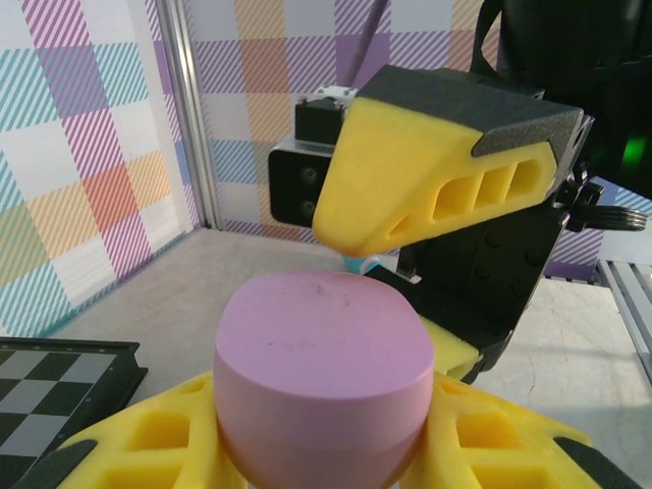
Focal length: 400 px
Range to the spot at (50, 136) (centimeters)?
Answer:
53.9
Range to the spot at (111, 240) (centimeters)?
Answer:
65.3
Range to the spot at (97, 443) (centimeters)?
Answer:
6.0
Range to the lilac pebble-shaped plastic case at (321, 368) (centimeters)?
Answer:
6.1
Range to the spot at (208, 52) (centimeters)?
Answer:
72.1
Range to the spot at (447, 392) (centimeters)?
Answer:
7.5
